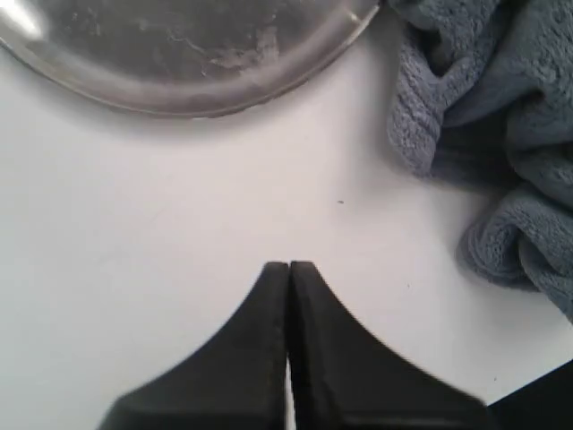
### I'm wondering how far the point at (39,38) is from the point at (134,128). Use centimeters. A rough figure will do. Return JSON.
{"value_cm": 7}

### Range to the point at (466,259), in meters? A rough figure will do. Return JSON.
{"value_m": 0.28}

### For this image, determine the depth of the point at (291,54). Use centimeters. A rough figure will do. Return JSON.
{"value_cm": 25}

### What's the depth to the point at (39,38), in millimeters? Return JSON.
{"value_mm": 246}

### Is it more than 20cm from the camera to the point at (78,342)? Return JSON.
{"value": true}

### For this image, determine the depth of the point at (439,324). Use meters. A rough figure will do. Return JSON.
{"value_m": 0.30}

